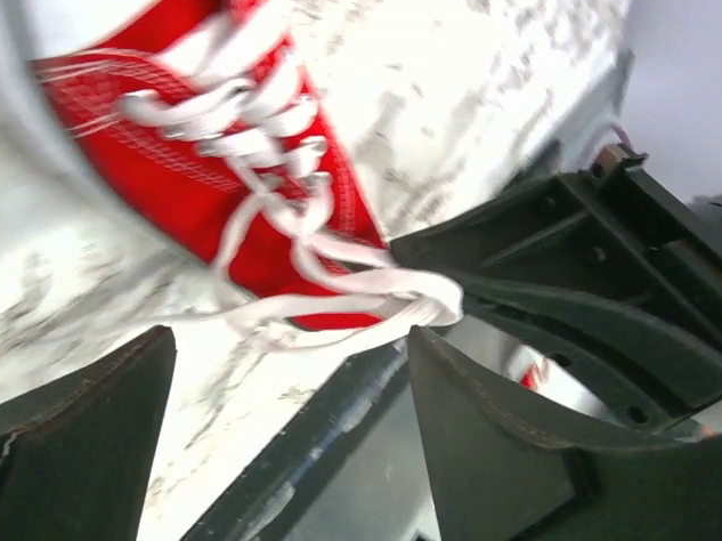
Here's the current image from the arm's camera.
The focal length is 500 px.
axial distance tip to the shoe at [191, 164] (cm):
5.6
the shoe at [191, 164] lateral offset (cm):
3.4 left
